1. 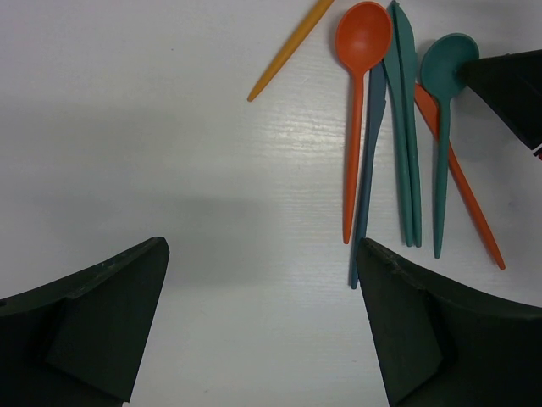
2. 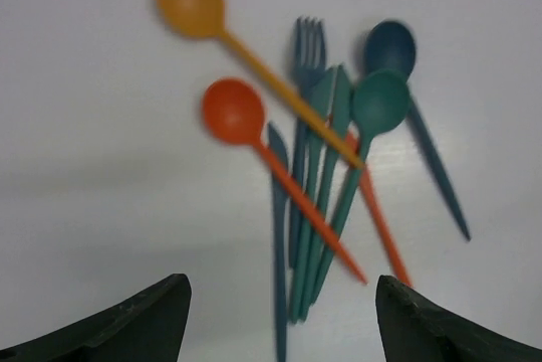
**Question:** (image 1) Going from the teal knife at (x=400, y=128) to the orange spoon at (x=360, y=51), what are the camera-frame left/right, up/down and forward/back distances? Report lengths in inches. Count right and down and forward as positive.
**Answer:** (-1.4, -2.0, -0.7)

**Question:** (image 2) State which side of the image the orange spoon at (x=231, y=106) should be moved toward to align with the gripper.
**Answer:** right

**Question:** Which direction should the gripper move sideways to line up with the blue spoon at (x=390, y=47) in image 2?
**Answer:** right

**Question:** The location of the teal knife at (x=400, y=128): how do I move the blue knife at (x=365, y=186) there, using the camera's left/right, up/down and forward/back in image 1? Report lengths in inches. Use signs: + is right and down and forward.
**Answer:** (1.0, -1.8, -0.2)

